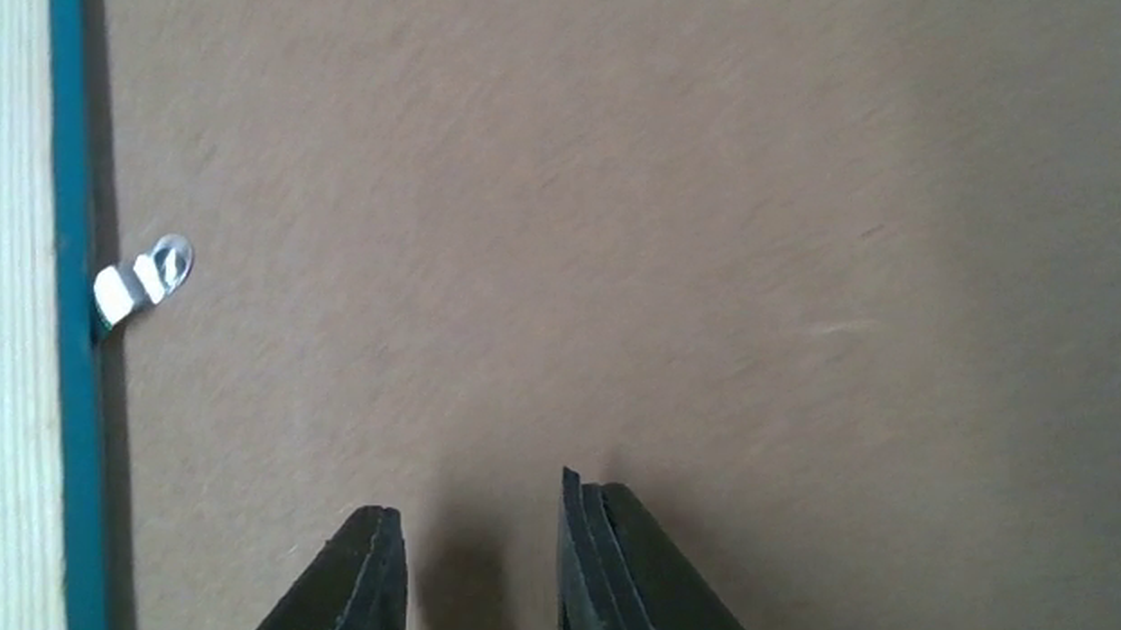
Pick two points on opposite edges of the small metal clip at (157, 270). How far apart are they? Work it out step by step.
Actual span ~ 1.7 cm
Edges: (96, 307), (192, 250)
Span in pixels = sqrt((192 - 96)**2 + (307 - 250)**2) = 112 px
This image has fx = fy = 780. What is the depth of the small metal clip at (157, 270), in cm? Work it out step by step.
Depth = focal length * actual span / span in pixels = 780 * 1.7 / 112 = 11.8 cm
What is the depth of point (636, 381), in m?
0.10
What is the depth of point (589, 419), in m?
0.10
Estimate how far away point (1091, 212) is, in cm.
9.8
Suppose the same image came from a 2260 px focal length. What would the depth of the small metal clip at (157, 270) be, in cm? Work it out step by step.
Depth = focal length * actual span / span in pixels = 2260 * 1.7 / 112 = 34.3 cm
